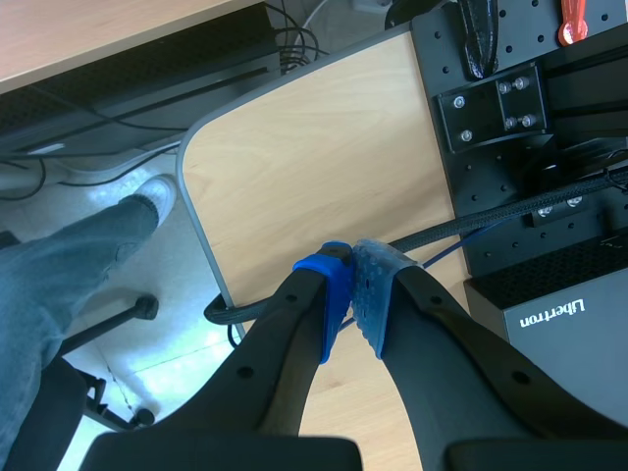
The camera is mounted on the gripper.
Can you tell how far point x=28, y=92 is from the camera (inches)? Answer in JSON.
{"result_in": 19}
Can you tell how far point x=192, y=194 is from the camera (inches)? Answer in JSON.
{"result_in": 14}
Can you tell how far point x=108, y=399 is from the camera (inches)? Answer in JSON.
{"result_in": 47}
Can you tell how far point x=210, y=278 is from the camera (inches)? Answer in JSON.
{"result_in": 44}
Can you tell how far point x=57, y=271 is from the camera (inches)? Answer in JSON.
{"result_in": 27}
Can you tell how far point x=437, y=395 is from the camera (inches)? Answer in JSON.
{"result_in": 3}
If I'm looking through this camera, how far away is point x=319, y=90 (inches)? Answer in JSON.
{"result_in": 14}
